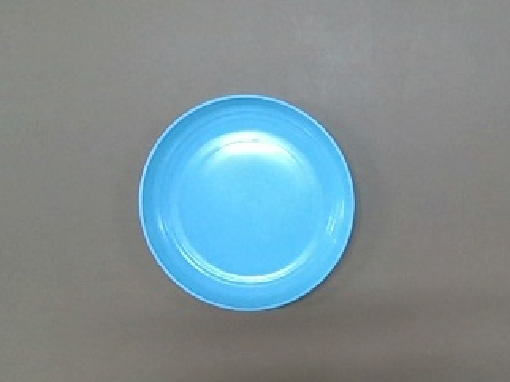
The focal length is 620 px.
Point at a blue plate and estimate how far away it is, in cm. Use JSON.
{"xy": [247, 195], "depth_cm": 57.8}
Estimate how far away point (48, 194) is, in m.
0.59
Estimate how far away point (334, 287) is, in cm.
59.0
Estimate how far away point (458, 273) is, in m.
0.58
